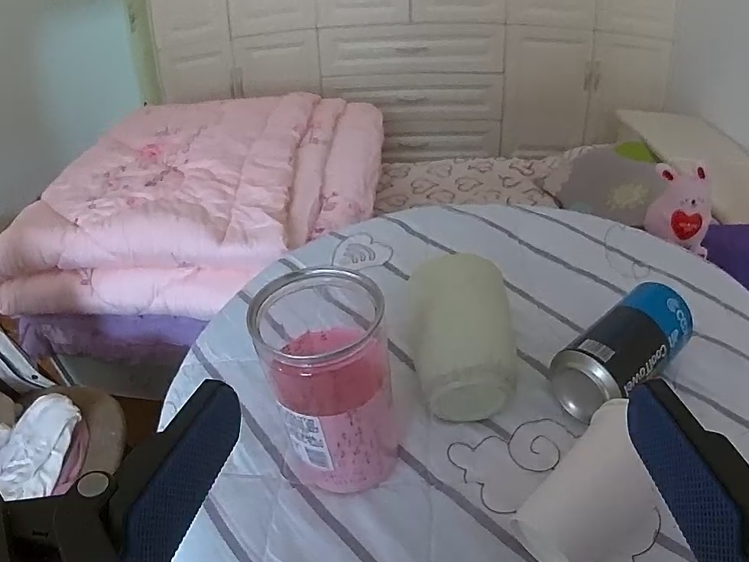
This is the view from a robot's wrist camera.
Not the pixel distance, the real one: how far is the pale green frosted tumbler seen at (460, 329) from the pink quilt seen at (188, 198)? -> ~83.6 centimetres
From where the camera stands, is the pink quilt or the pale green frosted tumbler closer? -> The pale green frosted tumbler
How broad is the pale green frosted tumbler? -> ~7.0 centimetres
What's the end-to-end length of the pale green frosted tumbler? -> ~11.8 centimetres
